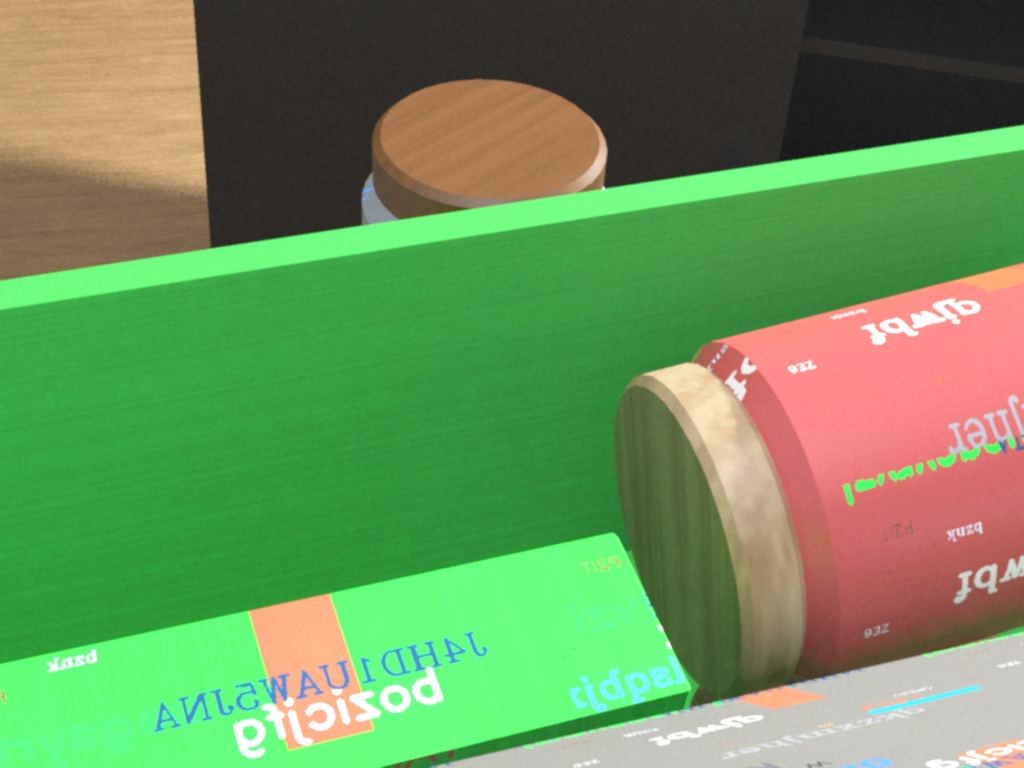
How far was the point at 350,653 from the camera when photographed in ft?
1.027

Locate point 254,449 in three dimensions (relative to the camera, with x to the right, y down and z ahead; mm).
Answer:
(-61, 15, 400)

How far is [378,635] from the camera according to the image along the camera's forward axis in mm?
316

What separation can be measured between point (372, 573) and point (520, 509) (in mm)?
42

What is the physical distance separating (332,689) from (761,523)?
9.5 cm

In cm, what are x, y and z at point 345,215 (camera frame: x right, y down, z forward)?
(-12.8, -13.0, 130.3)

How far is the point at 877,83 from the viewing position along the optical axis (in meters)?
1.409

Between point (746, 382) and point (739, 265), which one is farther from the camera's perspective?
point (739, 265)

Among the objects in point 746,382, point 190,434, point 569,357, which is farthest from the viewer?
point 569,357

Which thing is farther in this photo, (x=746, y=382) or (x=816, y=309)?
(x=816, y=309)

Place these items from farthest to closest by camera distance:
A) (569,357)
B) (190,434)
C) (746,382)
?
(569,357)
(190,434)
(746,382)

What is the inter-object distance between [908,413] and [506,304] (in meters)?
0.098

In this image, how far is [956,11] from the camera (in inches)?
46.93

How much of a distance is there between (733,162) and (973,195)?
0.790m

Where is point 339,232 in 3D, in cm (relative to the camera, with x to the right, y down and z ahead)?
(-3.9, -3.4, 37.8)

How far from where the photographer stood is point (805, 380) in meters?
0.357

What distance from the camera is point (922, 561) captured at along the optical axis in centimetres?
35.1

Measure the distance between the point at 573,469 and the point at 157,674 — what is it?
160 millimetres

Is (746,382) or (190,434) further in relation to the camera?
(190,434)

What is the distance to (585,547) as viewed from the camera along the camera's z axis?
0.336 meters

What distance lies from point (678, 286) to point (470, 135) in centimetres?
6.8

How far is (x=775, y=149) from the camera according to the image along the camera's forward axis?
119.4 centimetres

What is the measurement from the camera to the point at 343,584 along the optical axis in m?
0.440
